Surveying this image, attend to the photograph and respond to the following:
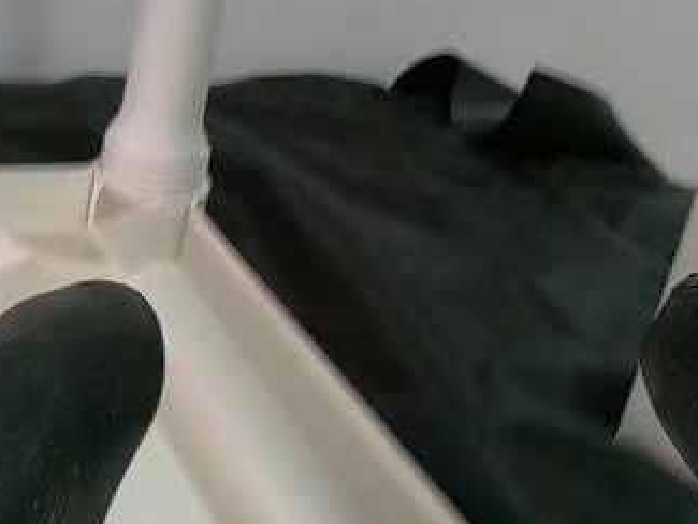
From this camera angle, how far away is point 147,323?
9.9 centimetres

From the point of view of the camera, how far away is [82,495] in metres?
0.075

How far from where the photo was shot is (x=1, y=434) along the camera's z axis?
0.066m

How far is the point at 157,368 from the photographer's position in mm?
100

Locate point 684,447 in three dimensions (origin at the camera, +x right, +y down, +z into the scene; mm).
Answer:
(36, 20, 95)

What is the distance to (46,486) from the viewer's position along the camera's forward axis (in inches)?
2.67

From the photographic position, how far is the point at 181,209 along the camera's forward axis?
0.404 meters

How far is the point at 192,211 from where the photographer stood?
0.405m

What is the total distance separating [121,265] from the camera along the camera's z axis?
398 mm

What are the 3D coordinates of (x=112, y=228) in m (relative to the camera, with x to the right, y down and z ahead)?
(-0.107, -0.015, 0.395)

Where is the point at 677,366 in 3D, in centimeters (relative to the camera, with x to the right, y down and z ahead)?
(3.6, 1.1, 9.5)

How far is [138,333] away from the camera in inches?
3.68
